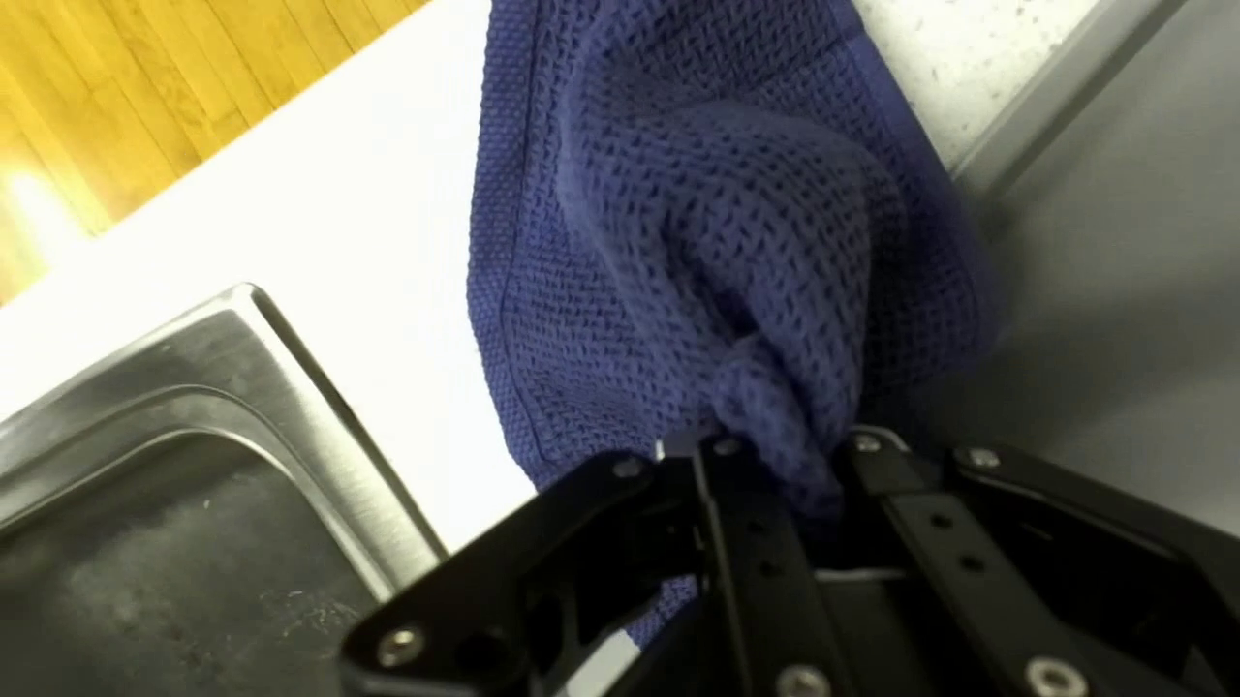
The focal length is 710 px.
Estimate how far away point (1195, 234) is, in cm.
20.8
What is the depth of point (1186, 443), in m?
0.227
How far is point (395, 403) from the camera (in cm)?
28.1
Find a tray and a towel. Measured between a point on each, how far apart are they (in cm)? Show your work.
Tray: pixel (1133, 223), depth ≈ 21.0 cm
Towel: pixel (717, 233), depth ≈ 13.9 cm
Gap in the image plane ≈ 13.4 cm
Depth gap = 21.0 - 13.9 = 7.1 cm
Distance = √(gap in the image plane² + depth gap²) = √(13.4² + 7.1²) = 15.2 cm
